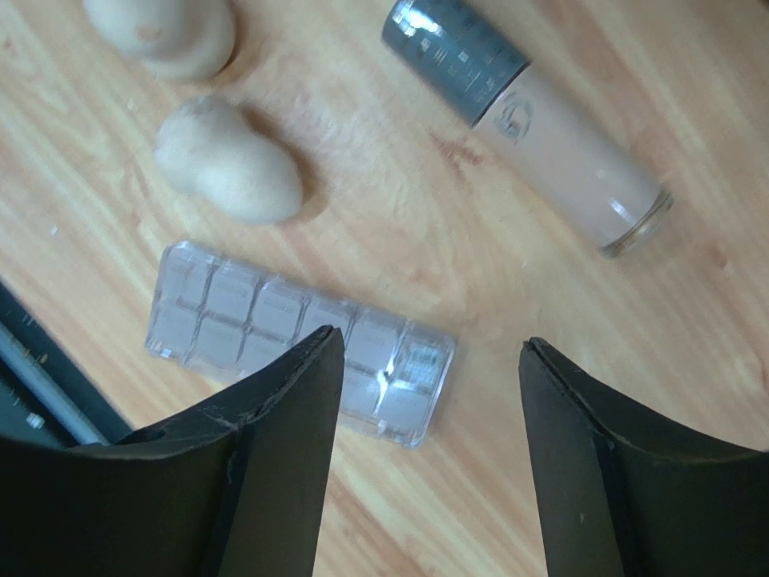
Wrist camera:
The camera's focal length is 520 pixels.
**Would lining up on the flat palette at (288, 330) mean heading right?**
no

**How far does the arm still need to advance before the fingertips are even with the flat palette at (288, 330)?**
about 1.6 inches

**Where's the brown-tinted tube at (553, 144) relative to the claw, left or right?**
right

